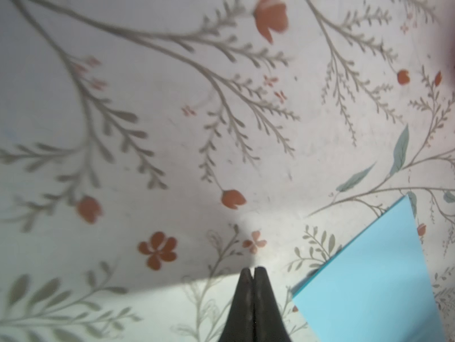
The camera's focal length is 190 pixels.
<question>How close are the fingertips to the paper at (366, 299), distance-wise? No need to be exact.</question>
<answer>10 cm.</answer>
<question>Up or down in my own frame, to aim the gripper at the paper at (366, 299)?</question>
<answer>Down.</answer>
